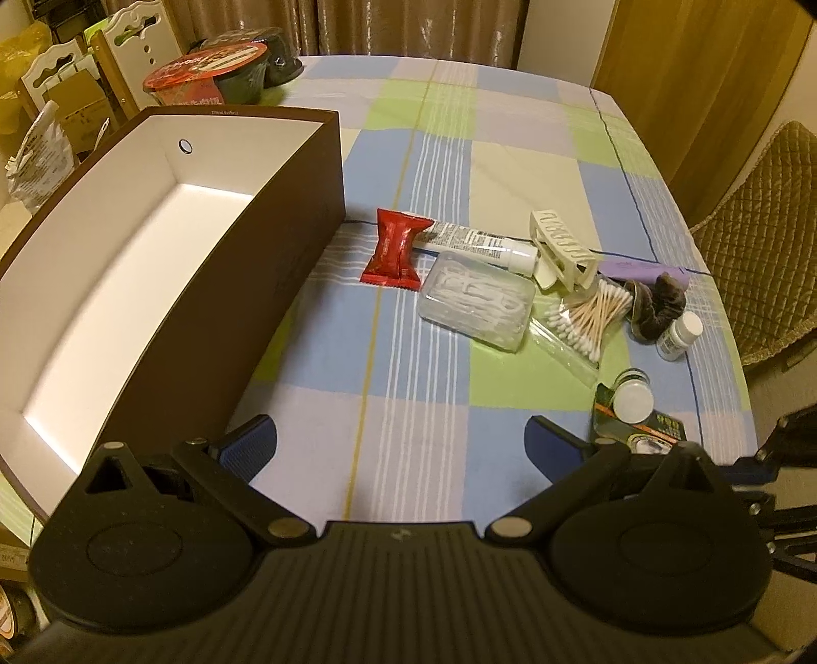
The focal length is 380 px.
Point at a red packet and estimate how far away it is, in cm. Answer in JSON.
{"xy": [393, 251], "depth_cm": 31.2}
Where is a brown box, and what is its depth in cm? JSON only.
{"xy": [286, 245], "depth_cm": 26.5}
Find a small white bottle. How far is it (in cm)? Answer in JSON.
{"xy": [679, 335], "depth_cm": 26.5}
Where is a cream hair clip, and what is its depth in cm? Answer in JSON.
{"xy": [561, 251], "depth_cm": 29.0}
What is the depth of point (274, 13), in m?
1.11
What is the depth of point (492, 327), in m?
0.28
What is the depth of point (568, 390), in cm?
27.6
